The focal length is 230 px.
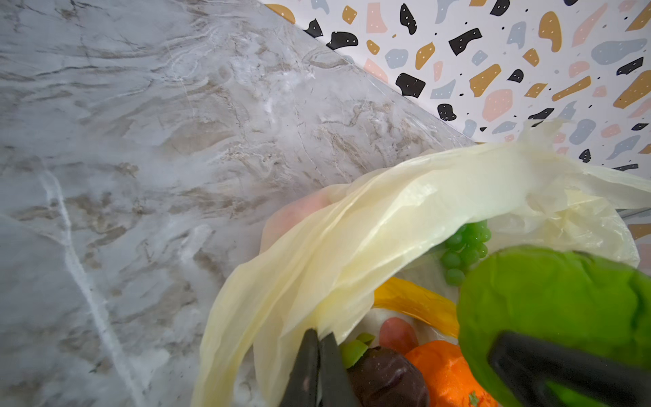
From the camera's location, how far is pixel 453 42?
37.0 cm

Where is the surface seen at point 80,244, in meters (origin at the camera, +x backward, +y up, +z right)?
(-0.135, -0.018, -0.142)

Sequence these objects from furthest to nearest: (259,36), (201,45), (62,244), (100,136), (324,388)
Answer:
(259,36) → (201,45) → (100,136) → (62,244) → (324,388)

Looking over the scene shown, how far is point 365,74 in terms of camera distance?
373 millimetres

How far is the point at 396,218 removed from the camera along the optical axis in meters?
0.10

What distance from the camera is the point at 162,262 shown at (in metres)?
0.15

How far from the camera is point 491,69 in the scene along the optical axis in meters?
0.39

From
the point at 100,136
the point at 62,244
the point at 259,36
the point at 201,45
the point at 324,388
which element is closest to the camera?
the point at 324,388

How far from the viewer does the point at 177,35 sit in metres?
0.23

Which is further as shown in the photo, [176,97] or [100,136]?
[176,97]

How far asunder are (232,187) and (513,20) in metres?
0.46

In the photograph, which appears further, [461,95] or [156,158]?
[461,95]

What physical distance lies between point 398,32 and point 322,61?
143 mm

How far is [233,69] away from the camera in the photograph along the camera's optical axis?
0.25 metres

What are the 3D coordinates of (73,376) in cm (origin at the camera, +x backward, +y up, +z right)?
(-11.4, -7.7, -12.4)

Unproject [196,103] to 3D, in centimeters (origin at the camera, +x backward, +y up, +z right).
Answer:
(-20.8, 9.2, -11.4)

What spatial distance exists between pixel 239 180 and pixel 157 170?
2.28 inches

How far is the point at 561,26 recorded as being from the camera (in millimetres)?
340

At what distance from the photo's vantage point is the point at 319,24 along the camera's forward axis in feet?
1.21

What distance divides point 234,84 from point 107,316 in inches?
8.34

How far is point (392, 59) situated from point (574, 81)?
1.026 ft

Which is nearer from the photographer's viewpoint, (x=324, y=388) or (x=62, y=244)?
(x=324, y=388)

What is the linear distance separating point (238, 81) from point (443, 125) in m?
0.36
